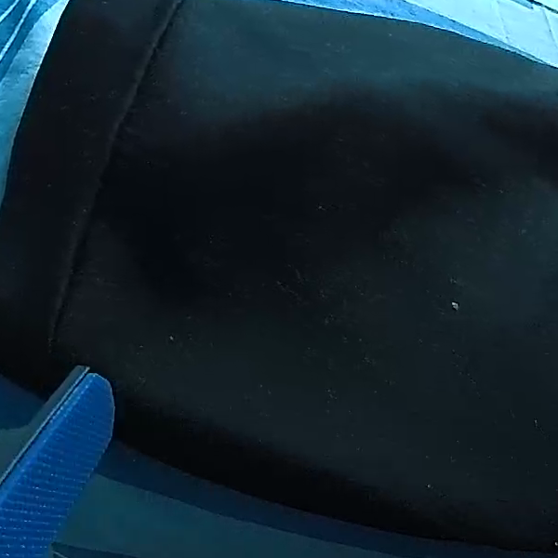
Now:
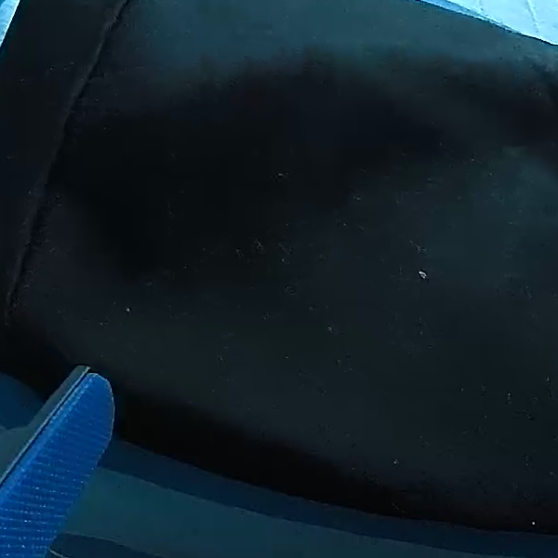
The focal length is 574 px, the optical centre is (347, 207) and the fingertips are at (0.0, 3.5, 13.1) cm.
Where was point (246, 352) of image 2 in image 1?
[283, 380]
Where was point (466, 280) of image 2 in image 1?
[497, 312]
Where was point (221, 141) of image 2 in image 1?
[261, 173]
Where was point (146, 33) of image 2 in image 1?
[185, 62]
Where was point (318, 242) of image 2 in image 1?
[356, 274]
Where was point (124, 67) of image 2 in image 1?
[165, 96]
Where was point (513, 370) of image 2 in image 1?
[538, 397]
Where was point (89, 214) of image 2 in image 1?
[132, 244]
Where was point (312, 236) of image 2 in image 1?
[351, 269]
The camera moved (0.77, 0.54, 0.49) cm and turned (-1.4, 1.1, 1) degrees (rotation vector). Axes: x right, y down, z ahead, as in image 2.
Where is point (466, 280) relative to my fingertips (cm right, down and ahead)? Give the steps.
Match in image 1: (497, 312)
Lens distortion: too large to triangulate
Depth ≈ 16.9 cm
Right of the camera = (x − centre x) × depth ÷ focal length = (466 − 347) × 16.9 ÷ 574 = 3.5 cm
Down from the camera = (y − centre y) × depth ÷ focal length = (280 − 207) × 16.9 ÷ 574 = 2.1 cm
From the fingertips = (right, down, depth) − fingertips = (3.5, 2.1, 16.9) − (0.0, 3.5, 13.1) = (3.5, -1.4, 3.8) cm
Between the fingers? no
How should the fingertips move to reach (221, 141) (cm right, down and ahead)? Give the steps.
Match in image 1: (261, 173)
Lens distortion: too large to triangulate
Depth ≈ 15.8 cm
Right of the camera = (x − centre x) × depth ÷ focal length = (221 − 347) × 15.8 ÷ 574 = -3.5 cm
Down from the camera = (y − centre y) × depth ÷ focal length = (141 − 207) × 15.8 ÷ 574 = -1.8 cm
From the fingertips = (right, down, depth) − fingertips = (-3.5, -1.8, 15.8) − (0.0, 3.5, 13.1) = (-3.5, -5.3, 2.7) cm
Between the fingers? no
